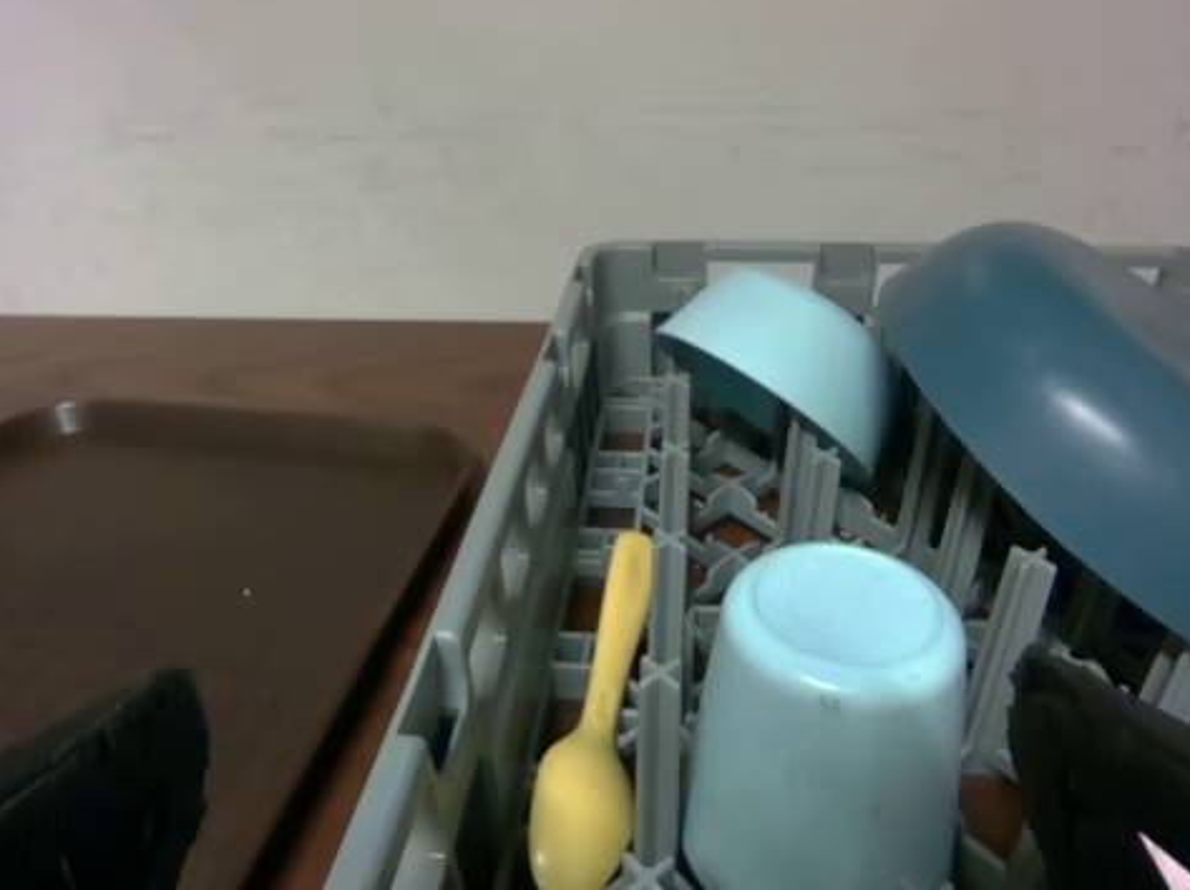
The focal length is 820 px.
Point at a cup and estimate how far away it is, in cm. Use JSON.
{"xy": [826, 768], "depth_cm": 18.2}
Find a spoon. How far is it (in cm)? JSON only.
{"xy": [579, 838], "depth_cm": 23.4}
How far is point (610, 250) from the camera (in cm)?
46.9
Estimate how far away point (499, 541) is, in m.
0.24
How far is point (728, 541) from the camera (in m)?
0.38
